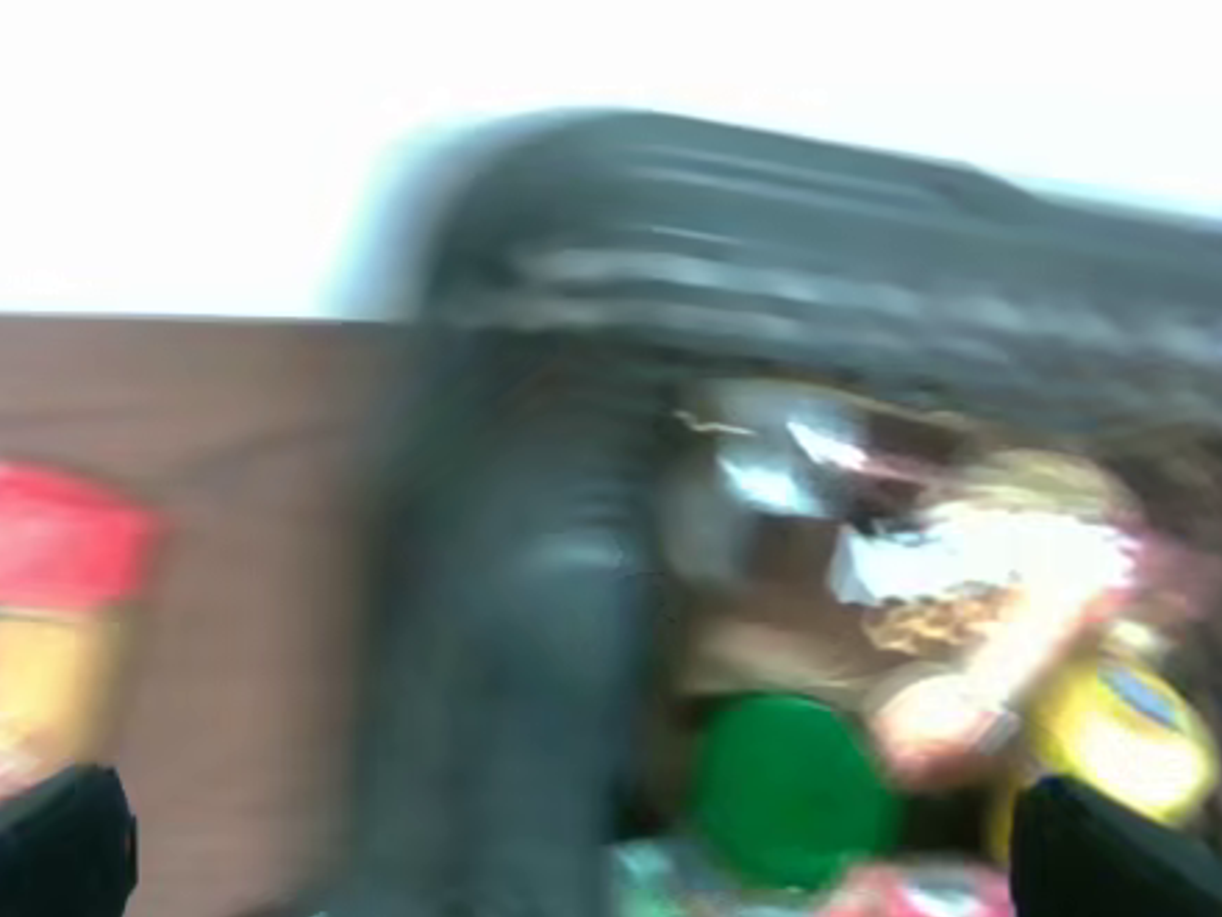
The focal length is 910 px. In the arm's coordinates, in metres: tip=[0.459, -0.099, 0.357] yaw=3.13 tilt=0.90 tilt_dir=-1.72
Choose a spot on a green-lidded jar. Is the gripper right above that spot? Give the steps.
Green-lidded jar: at (795, 807)
Going straight down, the gripper lands at: (431, 895)
Gap right in the image ~ 0.127 m
Gap up in the image ~ 0.029 m
Image right, in the arm's axes = (cos(yaw), sin(yaw)) = (cos(3.13), sin(3.13)) = (-1.000, 0.012)
Image up, in the arm's axes = (-sin(yaw), cos(yaw)) = (-0.012, -1.000)
Move = gap right * image right + gap up * image up = 0.127 * (-1.000, 0.012) + 0.029 * (-0.012, -1.000) = (-0.127, -0.027) m
Goal = tip + move = (0.459, -0.099) + (-0.127, -0.027) = (0.332, -0.126) m
Distance to move = sqrt((-0.127)**2 + (-0.027)**2) = 0.130 m
Lined up (within 0.02 m)? 0.130 >= 0.02, so no
